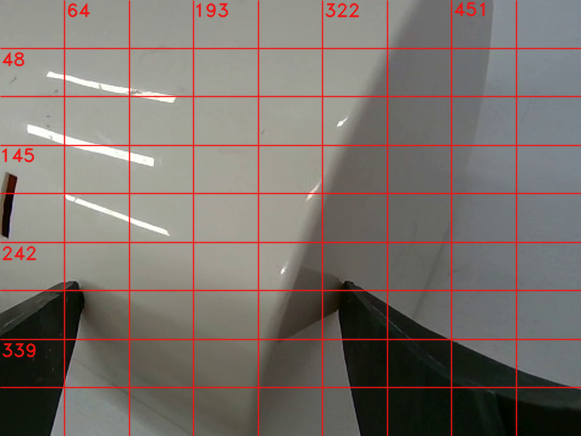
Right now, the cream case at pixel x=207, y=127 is 0.055 m from the gripper tips.
